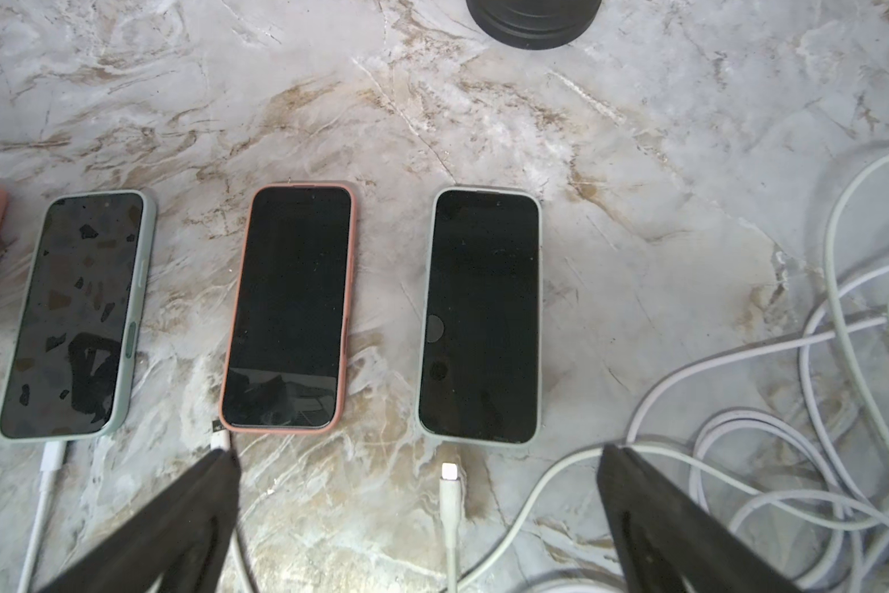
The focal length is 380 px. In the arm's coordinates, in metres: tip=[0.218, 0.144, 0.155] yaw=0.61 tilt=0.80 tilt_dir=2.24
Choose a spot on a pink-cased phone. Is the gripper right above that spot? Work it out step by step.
Pink-cased phone: at (350, 267)
Going straight down, the gripper lands at: (439, 425)
Offset right in the picture: about -0.058 m
Offset up in the picture: about 0.089 m
Picture right, in the arm's axes = (cos(yaw), sin(yaw)) = (cos(0.61), sin(0.61)) = (0.820, 0.573)
Picture up, in the arm's axes = (-sin(yaw), cos(yaw)) = (-0.573, 0.820)
Move = offset right * picture right + offset up * picture up = -0.058 * (0.820, 0.573) + 0.089 * (-0.573, 0.820) = (-0.099, 0.040) m
New position = tip + move = (0.218, 0.144) + (-0.099, 0.040) = (0.119, 0.184) m
Distance to move = sqrt((-0.099)^2 + 0.040^2) = 0.107 m
Lined up (within 0.02 m)? 0.107 >= 0.02, so no
